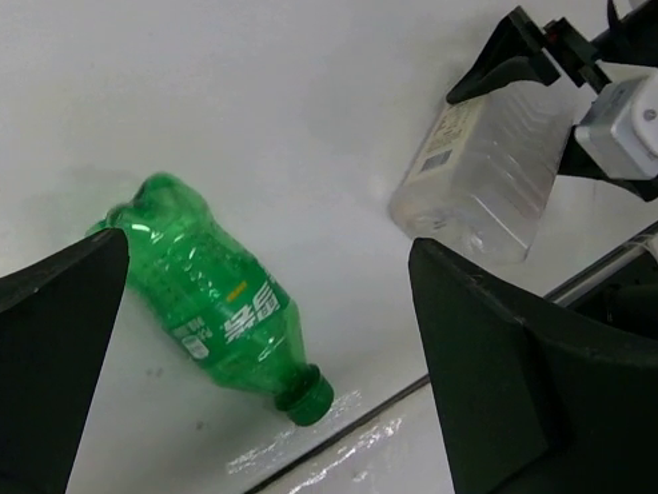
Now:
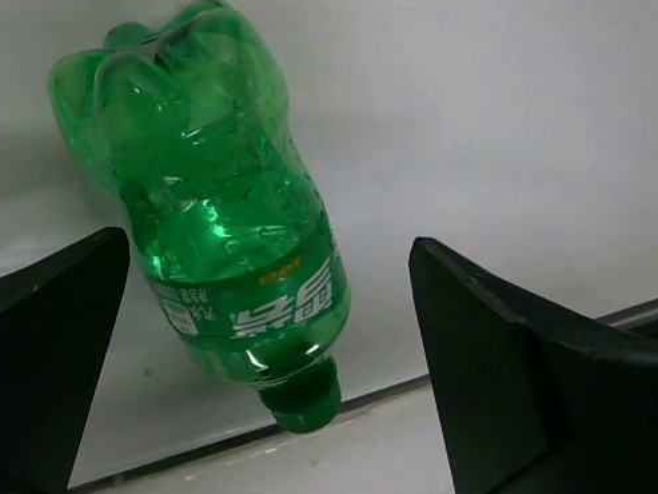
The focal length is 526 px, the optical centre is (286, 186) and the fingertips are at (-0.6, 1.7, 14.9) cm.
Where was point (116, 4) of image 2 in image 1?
[108, 196]
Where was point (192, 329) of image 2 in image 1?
[204, 350]
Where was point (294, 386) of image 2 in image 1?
[293, 387]
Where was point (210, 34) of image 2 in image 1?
[156, 190]
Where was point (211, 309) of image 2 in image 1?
[208, 327]
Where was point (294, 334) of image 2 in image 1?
[263, 330]
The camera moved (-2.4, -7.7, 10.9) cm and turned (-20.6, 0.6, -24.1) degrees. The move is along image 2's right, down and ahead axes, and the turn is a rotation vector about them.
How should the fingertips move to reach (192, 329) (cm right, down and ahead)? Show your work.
In image 1: (204, 350)
Lens distortion: small
Without the rotation = (204, 350) rotated by (20.6, -0.6, 24.1) degrees = (182, 114)
Disparity in y = 114 - 329 = -215 px
Pixels from centre = 114 - 186 = -72 px
Depth = (focal length * move down - pixels from centre * move ahead) / disparity = (526 * (-7.7) - (-72) * 10.9) / (-215) = (-4050.2 - (-784.8)) / (-215) = -3265.4 / (-215) = 15.2 cm
Right of the camera = (x - centre x) * depth / focal length = (192 - 286) * 15.2 / 526 = -2.7 cm
Down from the camera = (y - centre y) * depth / focal length = (329 - 186) * 15.2 / 526 = 4.1 cm
Offset = (right, down, depth) - fingertips = (-2.7, 4.1, 15.2) - (-0.6, 1.7, 14.9) = (-2.1, 2.4, 0.3) cm
Between the fingers? maybe
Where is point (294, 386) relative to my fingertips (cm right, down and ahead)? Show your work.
In image 1: (293, 387)
Lens distortion: small
Without the rotation = (293, 387) rotated by (20.6, -0.6, 24.1) degrees = (248, 179)
Disparity in y = 179 - 386 = -207 px
Pixels from centre = 179 - 186 = -7 px
Depth = (focal length * move down - pixels from centre * move ahead) / disparity = (526 * (-7.7) - (-7) * 10.9) / (-207) = (-4050.2 - (-76.3)) / (-207) = -3973.9 / (-207) = 19.2 cm
Right of the camera = (x - centre x) * depth / focal length = (294 - 286) * 19.2 / 526 = 0.3 cm
Down from the camera = (y - centre y) * depth / focal length = (386 - 186) * 19.2 / 526 = 7.3 cm
Offset = (right, down, depth) - fingertips = (0.3, 7.3, 19.2) - (-0.6, 1.7, 14.9) = (0.9, 5.6, 4.3) cm
Between the fingers? no
